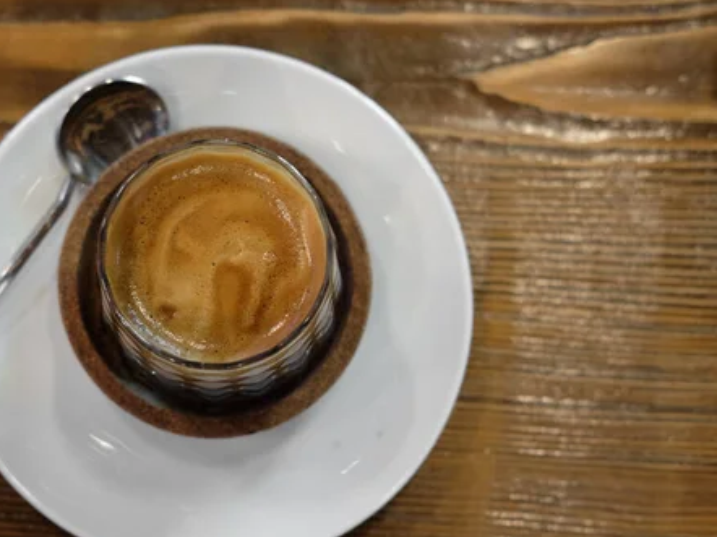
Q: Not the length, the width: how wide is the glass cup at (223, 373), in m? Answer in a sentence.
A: The width of the glass cup at (223, 373) is 0.069 metres.
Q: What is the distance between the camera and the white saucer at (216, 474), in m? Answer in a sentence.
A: Looking through the camera, the white saucer at (216, 474) is about 0.365 metres away.
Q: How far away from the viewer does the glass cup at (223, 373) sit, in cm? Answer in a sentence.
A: The glass cup at (223, 373) appears at a camera distance of 33.4 centimetres.
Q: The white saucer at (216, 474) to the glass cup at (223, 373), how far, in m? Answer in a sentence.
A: The white saucer at (216, 474) and the glass cup at (223, 373) sit about 0.042 metres from each other.
